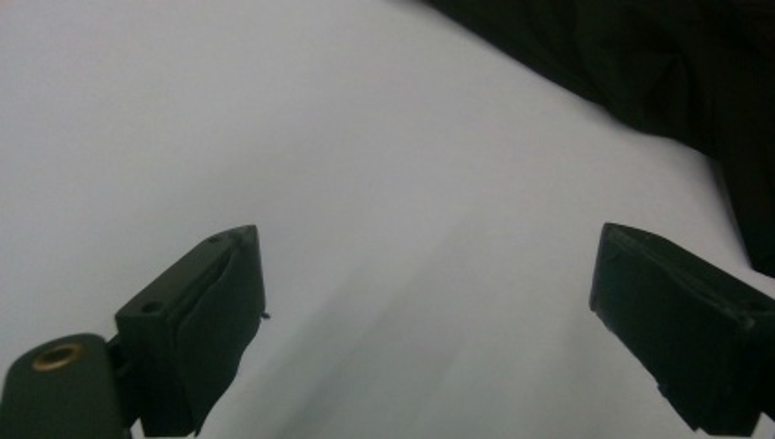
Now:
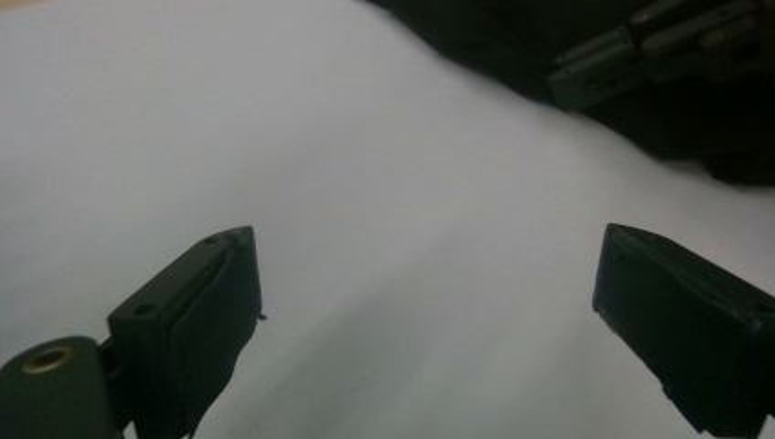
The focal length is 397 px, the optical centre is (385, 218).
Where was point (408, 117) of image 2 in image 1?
[320, 136]
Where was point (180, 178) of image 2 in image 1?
[44, 235]
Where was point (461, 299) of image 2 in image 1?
[378, 349]
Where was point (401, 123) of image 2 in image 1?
[311, 143]
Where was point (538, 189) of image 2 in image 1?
[466, 206]
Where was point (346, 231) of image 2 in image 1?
hidden
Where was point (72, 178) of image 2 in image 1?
out of view
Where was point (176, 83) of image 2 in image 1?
[47, 118]
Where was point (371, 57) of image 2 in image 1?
[280, 69]
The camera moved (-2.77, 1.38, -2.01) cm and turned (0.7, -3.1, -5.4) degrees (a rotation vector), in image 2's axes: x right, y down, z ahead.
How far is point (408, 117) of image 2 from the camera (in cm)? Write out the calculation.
In image 1: (320, 136)
Lens distortion: small
Without the rotation = (320, 136) rotated by (-0.7, 3.1, 5.4) degrees = (350, 137)
Parallax in x = 350 - 408 = -58 px
Pixels from centre = 350 - 385 = -35 px
Depth = (focal length * move right - pixels from centre * move ahead) / parallax = (397 * (-2.77) - (-35) * (-2.01)) / (-58) = (-1099.69 - 70.35) / (-58) = -1170.04 / (-58) = 20.2 cm
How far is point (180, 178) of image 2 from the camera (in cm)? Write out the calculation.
In image 1: (44, 235)
Lens distortion: small
Without the rotation = (44, 235) rotated by (-0.7, 3.1, 5.4) degrees = (79, 209)
Parallax in x = 79 - 180 = -101 px
Pixels from centre = 79 - 385 = -306 px
Depth = (focal length * move right - pixels from centre * move ahead) / parallax = (397 * (-2.77) - (-306) * (-2.01)) / (-101) = (-1099.69 - 615.06) / (-101) = -1714.75 / (-101) = 17.0 cm
